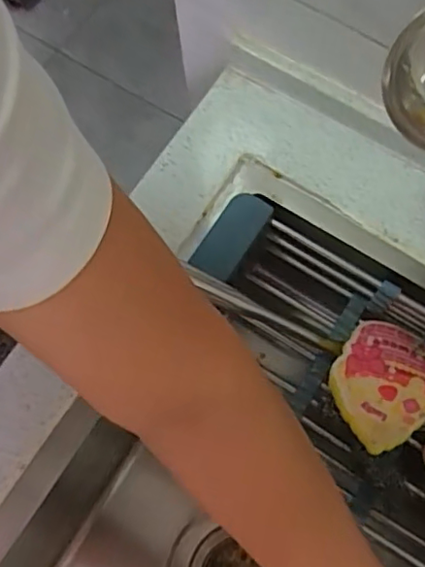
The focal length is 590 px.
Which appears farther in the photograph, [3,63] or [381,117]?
[381,117]

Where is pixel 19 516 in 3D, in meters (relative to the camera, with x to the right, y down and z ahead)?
(-0.142, 0.174, 0.462)

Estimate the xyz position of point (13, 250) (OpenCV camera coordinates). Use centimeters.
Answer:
(-6.7, -1.2, 21.0)

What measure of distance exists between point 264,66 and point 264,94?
2.7 cm

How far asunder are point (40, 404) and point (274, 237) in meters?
0.248

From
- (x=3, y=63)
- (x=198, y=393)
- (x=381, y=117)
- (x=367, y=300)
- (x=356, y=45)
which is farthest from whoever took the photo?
(x=367, y=300)

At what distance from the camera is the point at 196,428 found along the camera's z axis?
0.294m

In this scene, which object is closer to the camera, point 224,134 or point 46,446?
point 46,446

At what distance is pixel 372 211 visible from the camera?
0.510 meters

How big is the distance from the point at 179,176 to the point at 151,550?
675 mm

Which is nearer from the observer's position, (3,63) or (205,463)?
(3,63)

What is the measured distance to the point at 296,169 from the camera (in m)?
0.522

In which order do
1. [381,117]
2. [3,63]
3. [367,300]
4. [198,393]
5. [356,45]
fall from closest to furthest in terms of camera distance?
[3,63] → [198,393] → [356,45] → [381,117] → [367,300]

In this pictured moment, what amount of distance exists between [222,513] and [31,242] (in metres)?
0.193

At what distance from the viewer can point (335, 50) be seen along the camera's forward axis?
476mm

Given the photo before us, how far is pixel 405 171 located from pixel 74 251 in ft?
1.257

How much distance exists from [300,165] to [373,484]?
0.924 ft

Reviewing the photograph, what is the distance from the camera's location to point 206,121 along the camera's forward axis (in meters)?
0.546

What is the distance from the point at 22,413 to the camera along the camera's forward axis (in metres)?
0.476

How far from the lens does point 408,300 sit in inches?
19.75

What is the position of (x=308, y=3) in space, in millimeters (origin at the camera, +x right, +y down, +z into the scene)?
(74, -215, 443)

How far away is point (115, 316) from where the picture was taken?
9.98 inches

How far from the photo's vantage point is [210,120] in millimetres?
546
